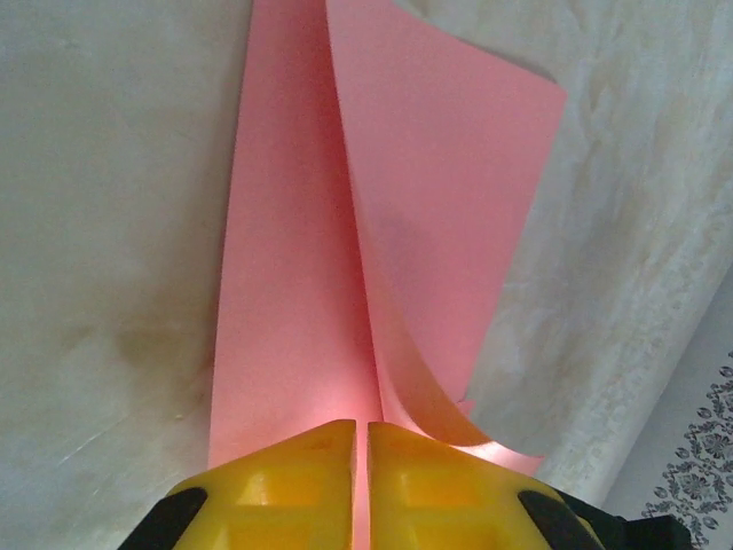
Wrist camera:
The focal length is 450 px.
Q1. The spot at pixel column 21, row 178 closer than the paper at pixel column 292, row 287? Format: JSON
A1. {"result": true}

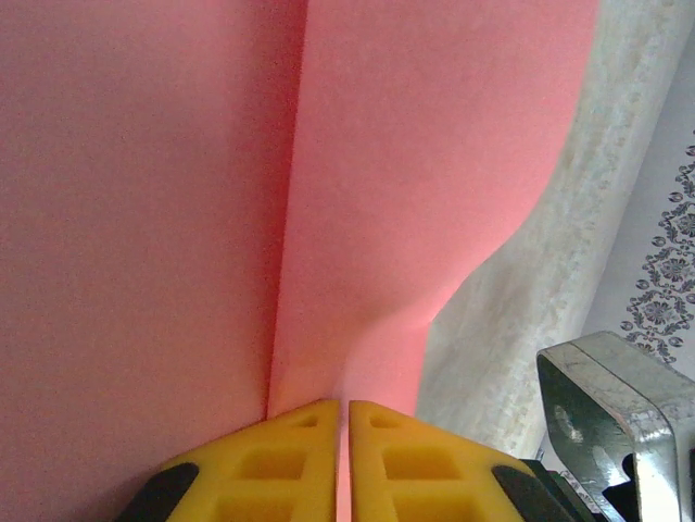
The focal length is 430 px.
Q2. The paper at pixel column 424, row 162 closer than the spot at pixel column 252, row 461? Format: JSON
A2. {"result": false}

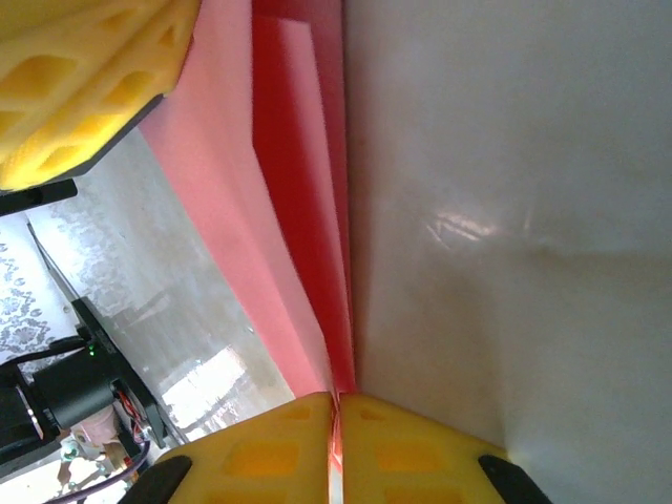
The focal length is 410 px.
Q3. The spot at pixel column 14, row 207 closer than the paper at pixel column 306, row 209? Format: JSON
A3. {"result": false}

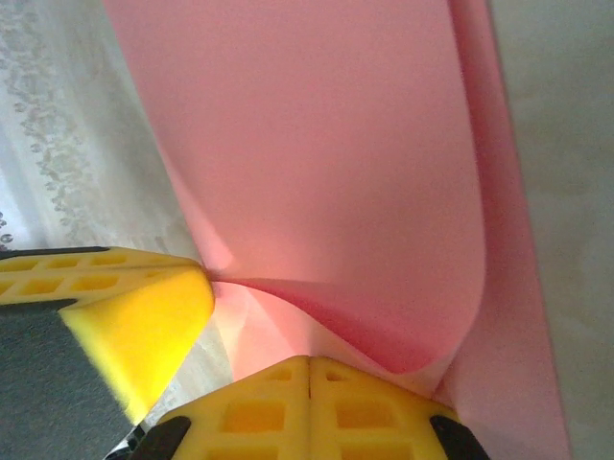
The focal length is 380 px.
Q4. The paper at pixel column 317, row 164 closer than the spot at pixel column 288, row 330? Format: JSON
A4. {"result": true}

